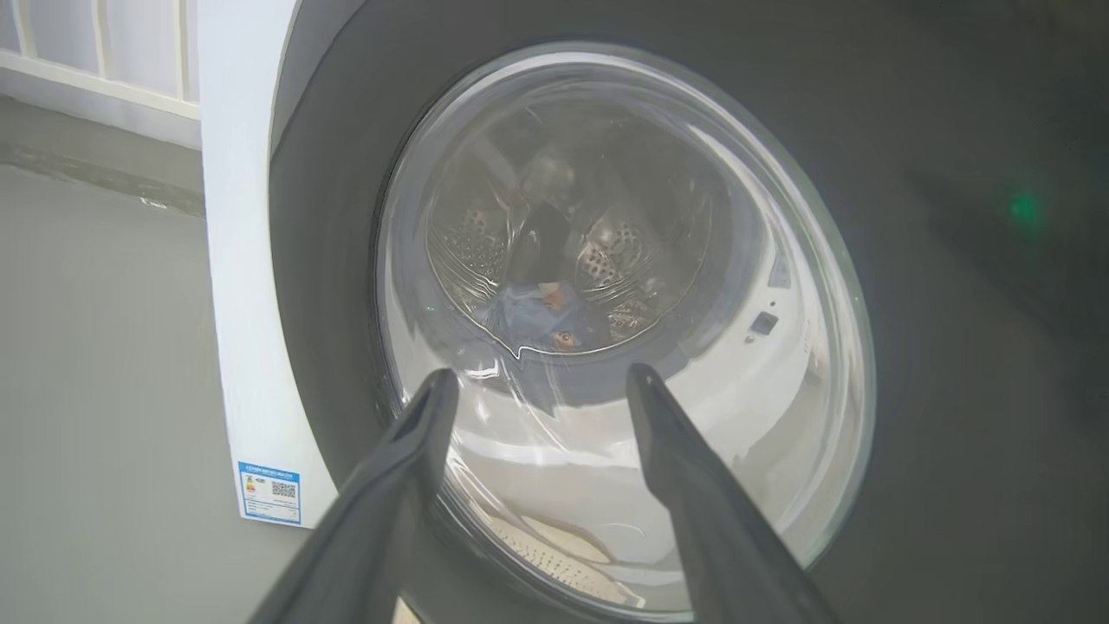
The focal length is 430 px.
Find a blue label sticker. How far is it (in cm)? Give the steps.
Pixel: (269, 492)
Edges: (239, 489), (301, 499)
Size in the image = √((301 − 239)² + (499 − 489)²) = 63 px
Physical size ≈ 7.3 cm
Depth = focal length × physical size ÷ size in the image = 430 × 7.3 ÷ 63 = 49.8 cm
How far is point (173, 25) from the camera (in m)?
0.805
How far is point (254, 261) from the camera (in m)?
0.342
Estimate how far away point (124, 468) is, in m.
0.523
